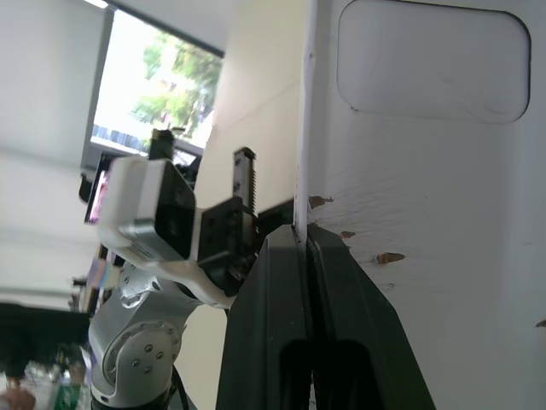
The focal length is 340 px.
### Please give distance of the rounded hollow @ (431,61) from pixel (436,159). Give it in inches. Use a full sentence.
From the rounded hollow @ (431,61) to pixel (436,159) it is 1.4 in.

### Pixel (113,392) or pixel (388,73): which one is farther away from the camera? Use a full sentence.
Of pixel (113,392) and pixel (388,73), the more remote from the camera is pixel (113,392).

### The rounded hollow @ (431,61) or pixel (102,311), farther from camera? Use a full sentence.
Ranking the rounded hollow @ (431,61) and pixel (102,311) by depth, the farther comes out as pixel (102,311).

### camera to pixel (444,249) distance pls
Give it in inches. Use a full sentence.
The range from the camera to pixel (444,249) is 4.2 in.

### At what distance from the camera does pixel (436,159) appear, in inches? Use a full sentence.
The photo places pixel (436,159) at a depth of 4.4 in.

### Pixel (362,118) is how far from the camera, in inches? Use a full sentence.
Measured from the camera, pixel (362,118) is 4.4 in away.

